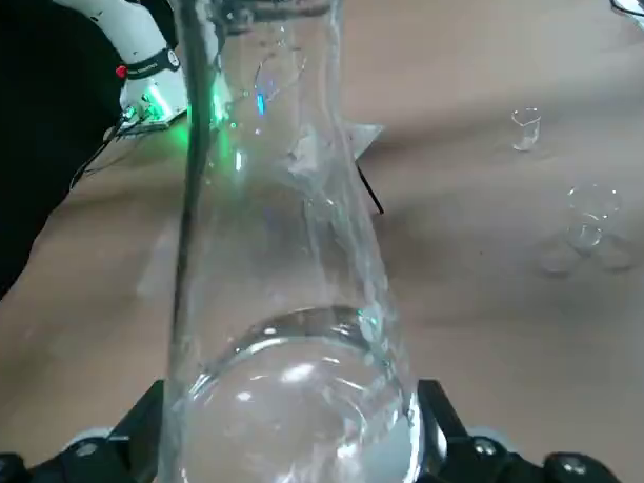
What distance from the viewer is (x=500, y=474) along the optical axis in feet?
0.288

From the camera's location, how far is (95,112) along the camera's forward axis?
1015 mm

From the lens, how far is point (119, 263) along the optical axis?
0.698 meters

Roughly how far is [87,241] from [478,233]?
27.28 inches

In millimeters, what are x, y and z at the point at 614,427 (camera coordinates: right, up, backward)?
(251, -160, -346)

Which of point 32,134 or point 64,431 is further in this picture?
point 32,134

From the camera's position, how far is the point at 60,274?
2.389 ft

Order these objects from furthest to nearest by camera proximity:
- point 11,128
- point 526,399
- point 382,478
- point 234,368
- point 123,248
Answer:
point 11,128 → point 123,248 → point 526,399 → point 234,368 → point 382,478

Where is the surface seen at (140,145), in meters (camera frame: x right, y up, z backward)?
(-0.440, 0.232, -0.984)

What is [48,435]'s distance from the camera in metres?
0.510

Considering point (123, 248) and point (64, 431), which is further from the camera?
point (123, 248)

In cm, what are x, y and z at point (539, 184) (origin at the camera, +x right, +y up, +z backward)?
(29.4, 7.7, -54.7)

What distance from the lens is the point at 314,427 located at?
0.140 meters

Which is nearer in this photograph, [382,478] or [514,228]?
[382,478]

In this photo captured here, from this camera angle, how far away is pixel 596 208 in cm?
49.5

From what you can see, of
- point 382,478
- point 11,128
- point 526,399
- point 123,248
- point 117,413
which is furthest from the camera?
point 11,128

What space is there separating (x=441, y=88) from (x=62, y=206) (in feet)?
2.739

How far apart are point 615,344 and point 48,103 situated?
110.3 centimetres

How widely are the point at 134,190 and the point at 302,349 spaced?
792 mm

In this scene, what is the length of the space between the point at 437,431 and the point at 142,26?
103.5 centimetres

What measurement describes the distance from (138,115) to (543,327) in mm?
978

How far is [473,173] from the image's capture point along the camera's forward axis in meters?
0.597

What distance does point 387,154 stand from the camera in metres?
0.683
